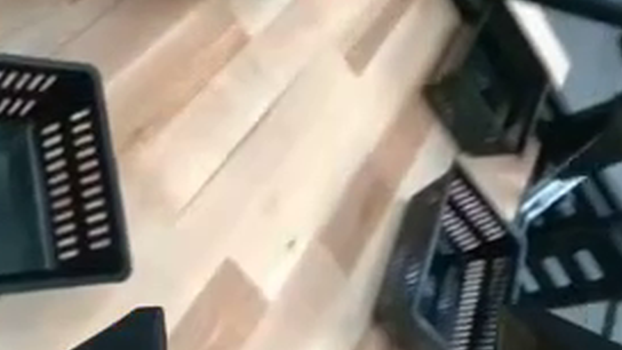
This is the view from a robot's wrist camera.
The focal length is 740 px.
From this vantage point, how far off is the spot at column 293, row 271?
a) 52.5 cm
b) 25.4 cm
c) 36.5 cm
a)

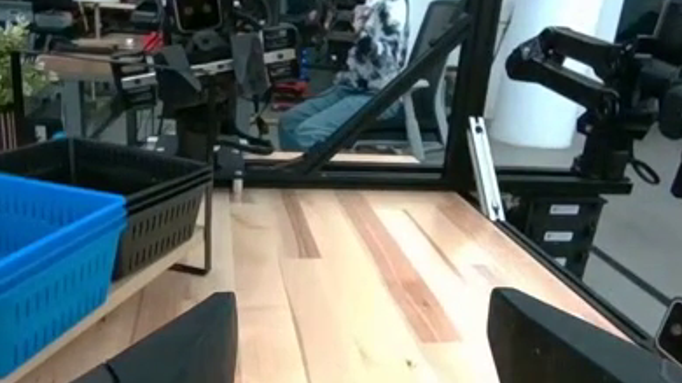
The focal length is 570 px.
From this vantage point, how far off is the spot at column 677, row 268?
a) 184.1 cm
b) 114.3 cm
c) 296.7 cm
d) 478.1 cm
c)

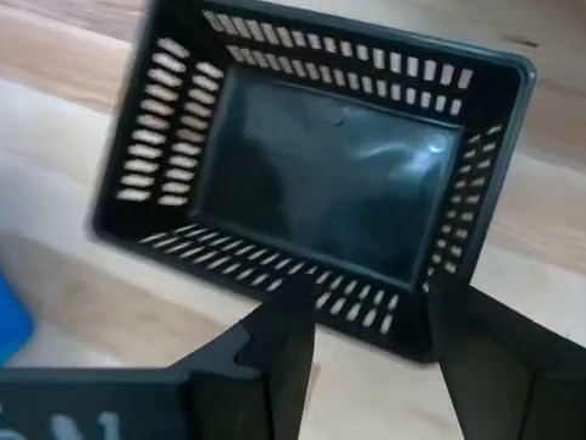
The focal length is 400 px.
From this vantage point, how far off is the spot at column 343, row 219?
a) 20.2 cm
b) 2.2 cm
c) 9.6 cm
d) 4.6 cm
a)

